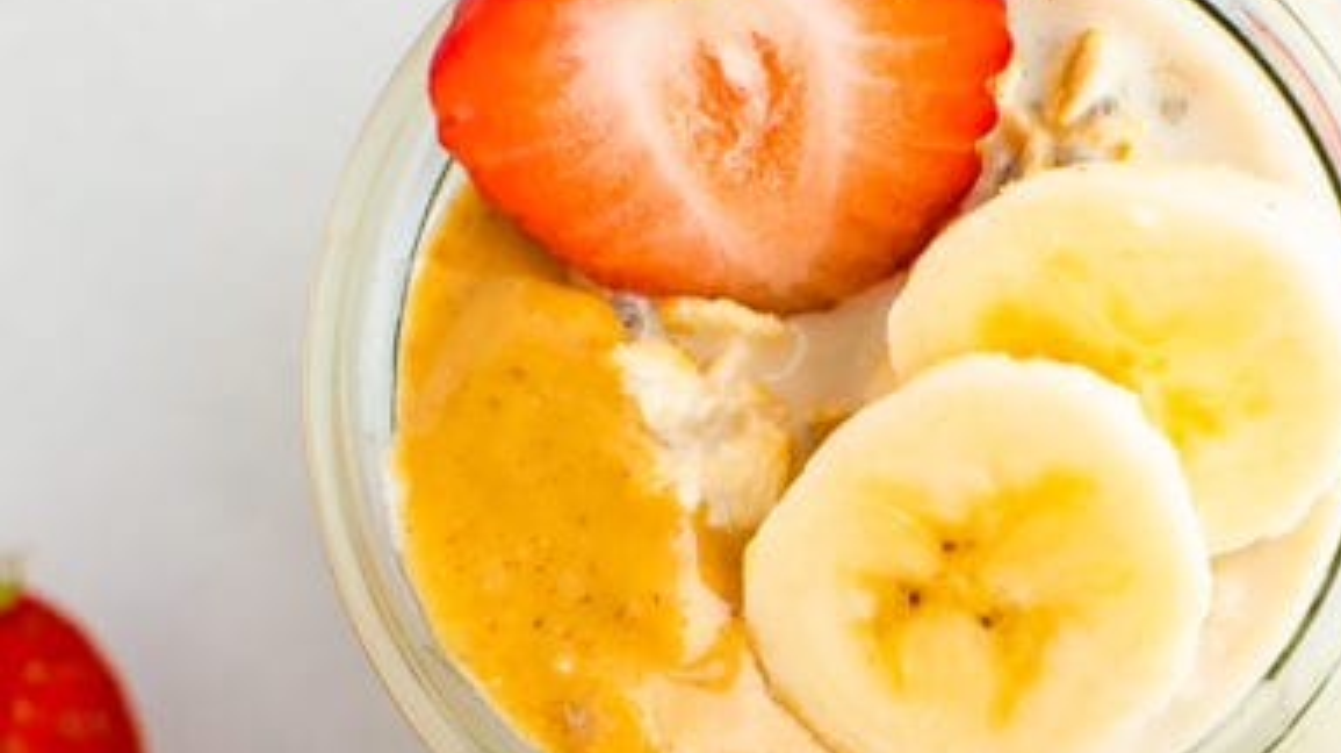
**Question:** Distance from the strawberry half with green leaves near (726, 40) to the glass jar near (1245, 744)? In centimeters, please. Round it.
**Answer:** Somewhere around 6 centimetres.

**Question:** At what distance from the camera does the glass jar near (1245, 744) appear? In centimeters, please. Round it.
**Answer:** Close to 37 centimetres.

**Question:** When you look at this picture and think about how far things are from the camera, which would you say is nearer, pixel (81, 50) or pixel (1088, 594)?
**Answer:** Pixel (1088, 594).

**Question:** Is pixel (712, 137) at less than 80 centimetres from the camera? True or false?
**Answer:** true

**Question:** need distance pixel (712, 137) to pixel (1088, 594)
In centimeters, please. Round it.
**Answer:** 4 centimetres

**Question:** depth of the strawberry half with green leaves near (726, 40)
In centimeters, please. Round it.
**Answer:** Close to 35 centimetres.

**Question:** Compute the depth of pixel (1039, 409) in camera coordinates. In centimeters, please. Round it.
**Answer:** 35 centimetres or so.

